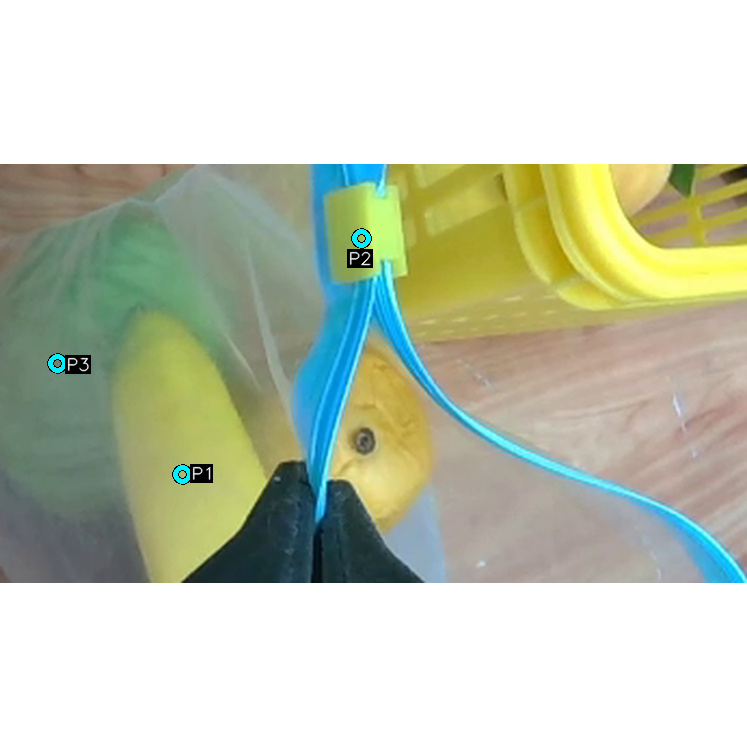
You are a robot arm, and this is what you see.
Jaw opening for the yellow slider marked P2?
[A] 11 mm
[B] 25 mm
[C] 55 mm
[A] 11 mm
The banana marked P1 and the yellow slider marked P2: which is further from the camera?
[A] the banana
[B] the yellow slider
[A] the banana
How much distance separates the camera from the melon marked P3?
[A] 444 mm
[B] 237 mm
[B] 237 mm
